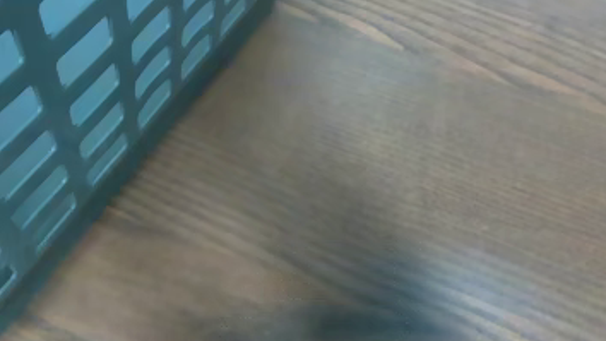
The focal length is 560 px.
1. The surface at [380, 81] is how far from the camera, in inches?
14.0 in
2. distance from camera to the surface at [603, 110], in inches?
14.3 in
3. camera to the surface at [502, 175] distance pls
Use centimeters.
32.5 cm
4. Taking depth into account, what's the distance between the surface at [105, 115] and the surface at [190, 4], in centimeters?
6.0 cm
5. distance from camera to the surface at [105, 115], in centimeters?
22.5 cm
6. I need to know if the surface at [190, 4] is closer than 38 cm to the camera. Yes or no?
yes
